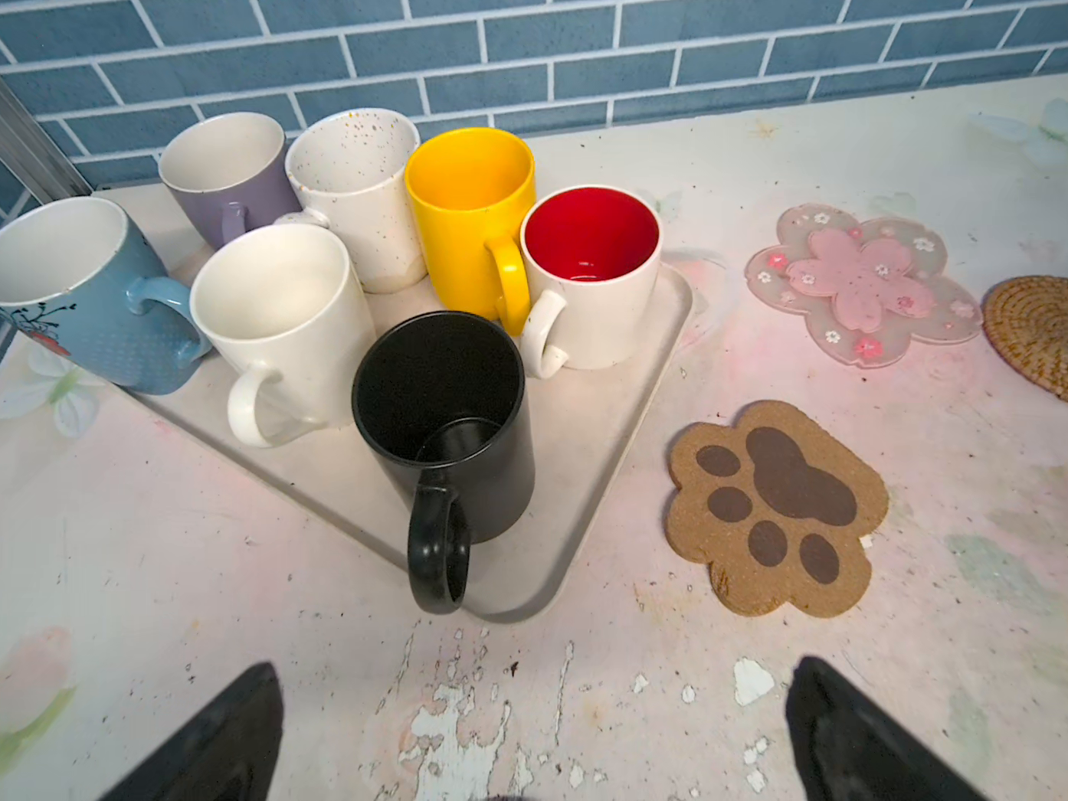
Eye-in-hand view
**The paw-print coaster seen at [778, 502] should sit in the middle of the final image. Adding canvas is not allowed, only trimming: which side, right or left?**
Left

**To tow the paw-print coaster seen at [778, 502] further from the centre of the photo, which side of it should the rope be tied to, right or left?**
Right

